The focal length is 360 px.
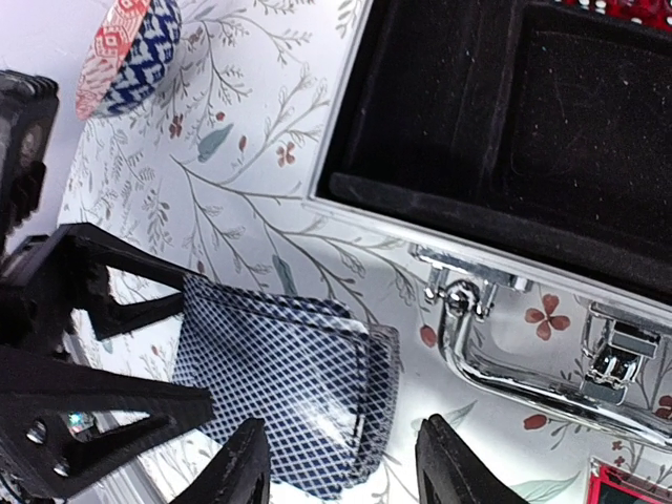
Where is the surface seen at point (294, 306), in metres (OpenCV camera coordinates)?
(-0.015, 0.019, 0.119)

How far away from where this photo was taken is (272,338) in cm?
12.2

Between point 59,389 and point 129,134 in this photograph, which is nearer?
point 59,389

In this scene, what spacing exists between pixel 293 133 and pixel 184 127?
0.322ft

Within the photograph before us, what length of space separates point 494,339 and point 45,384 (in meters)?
0.14

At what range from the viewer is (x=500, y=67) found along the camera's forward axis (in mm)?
98

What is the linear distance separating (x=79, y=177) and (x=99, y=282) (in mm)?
265

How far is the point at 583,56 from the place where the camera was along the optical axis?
89 mm

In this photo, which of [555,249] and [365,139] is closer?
[555,249]

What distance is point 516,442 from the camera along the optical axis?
101 mm

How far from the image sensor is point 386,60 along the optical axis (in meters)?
0.11

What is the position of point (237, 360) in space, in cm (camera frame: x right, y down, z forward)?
(-3.8, 4.2, 12.8)

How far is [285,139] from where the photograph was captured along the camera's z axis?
0.534 ft

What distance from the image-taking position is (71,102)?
0.36 metres

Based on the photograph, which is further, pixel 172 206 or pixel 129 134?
pixel 129 134

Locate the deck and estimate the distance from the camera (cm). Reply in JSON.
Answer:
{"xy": [284, 383], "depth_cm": 11.7}

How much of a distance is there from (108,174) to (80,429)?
10.25 inches

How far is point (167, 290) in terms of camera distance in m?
0.21
